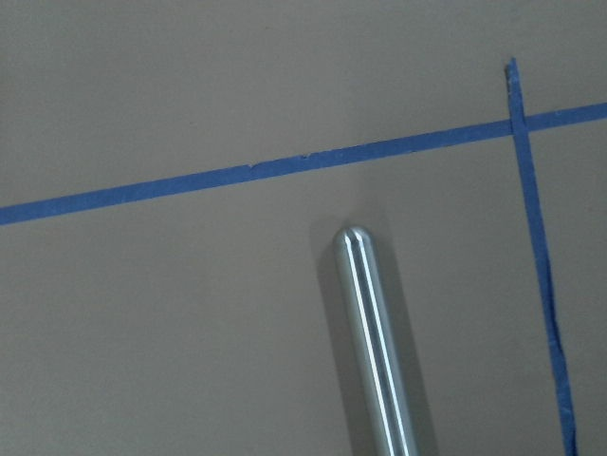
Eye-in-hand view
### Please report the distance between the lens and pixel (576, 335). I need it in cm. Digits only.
27.5

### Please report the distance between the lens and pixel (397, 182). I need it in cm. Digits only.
26.6

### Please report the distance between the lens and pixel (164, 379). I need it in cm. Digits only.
25.6

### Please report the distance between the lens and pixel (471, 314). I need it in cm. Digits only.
27.0

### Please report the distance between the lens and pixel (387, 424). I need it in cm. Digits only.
25.3

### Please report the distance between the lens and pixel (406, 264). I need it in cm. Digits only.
26.7

